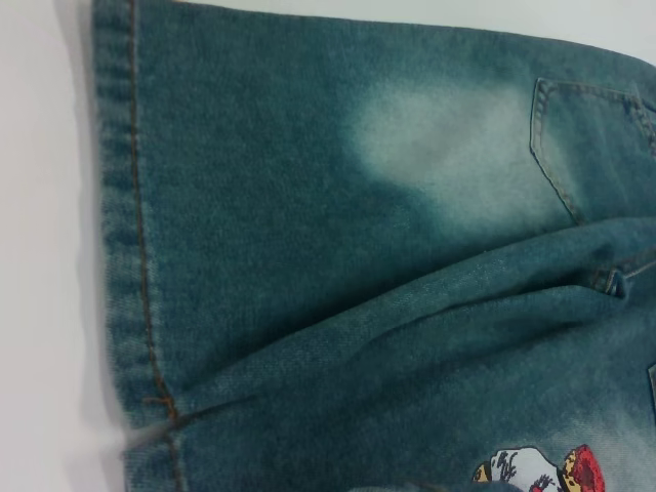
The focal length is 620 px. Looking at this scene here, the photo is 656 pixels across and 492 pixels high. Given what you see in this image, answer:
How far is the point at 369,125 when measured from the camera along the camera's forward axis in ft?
1.018

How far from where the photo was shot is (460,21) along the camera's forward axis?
0.395 m

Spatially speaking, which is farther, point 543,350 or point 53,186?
point 543,350

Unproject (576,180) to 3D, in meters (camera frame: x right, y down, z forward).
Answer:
(0.150, -0.041, 0.372)

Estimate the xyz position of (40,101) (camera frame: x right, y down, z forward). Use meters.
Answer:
(-0.106, -0.056, 0.238)

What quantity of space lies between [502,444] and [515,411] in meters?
0.017

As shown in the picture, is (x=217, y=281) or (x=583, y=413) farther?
(x=583, y=413)

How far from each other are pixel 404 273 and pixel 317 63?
115 mm

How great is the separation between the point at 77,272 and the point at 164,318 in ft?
0.111

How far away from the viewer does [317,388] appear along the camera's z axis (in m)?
0.239

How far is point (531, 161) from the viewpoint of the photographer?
360 millimetres

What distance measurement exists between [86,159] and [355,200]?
0.115 metres

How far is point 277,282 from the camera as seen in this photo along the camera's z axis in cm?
24.9

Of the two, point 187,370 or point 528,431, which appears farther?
point 528,431

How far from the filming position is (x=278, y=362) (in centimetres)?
21.8

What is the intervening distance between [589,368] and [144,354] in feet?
0.715

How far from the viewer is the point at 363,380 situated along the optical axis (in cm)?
24.9

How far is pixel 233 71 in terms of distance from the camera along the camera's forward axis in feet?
0.935

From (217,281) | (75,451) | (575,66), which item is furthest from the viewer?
(575,66)

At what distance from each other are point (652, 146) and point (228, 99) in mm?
301

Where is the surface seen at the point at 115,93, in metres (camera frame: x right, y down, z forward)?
(-0.083, -0.063, 0.253)

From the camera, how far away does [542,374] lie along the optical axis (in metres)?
0.296

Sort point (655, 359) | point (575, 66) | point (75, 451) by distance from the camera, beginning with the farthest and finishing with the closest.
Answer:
point (575, 66), point (655, 359), point (75, 451)
